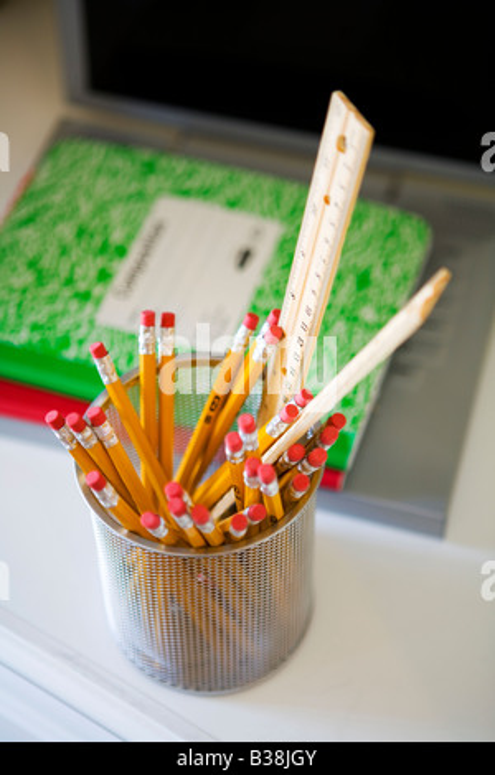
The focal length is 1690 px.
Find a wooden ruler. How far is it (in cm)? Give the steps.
Pixel: (319, 248)
Edges: (263, 422), (352, 106)
Size in the image = √((352 - 263)² + (422 - 106)²) = 328 px
True size ≈ 12.4 cm
Distance from the camera = focal length × true size / size in the image = 1690 × 12.4 / 328 = 63.9 cm
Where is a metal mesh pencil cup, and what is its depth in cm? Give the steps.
Pixel: (203, 586)
Edges: (134, 371), (233, 688)
Size in the image = √((233 - 134)² + (688 - 371)²) = 332 px
True size ≈ 14.1 cm
Distance from the camera = focal length × true size / size in the image = 1690 × 14.1 / 332 = 71.8 cm
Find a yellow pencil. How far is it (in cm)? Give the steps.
Pixel: (147, 383)
Edges: (147, 310), (149, 487)
Size in the image = √((149 - 147)² + (487 - 310)²) = 177 px
True size ≈ 7.4 cm
Distance from the camera = focal length × true size / size in the image = 1690 × 7.4 / 177 = 70.7 cm
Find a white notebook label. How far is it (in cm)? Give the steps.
Pixel: (192, 269)
Edges: (98, 322), (279, 223)
Size in the image = √((279 - 98)² + (322 - 223)²) = 206 px
True size ≈ 11.0 cm
Distance from the camera = focal length × true size / size in the image = 1690 × 11.0 / 206 = 90.2 cm
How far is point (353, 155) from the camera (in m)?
0.607
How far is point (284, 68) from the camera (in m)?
0.932
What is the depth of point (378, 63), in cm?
90.6
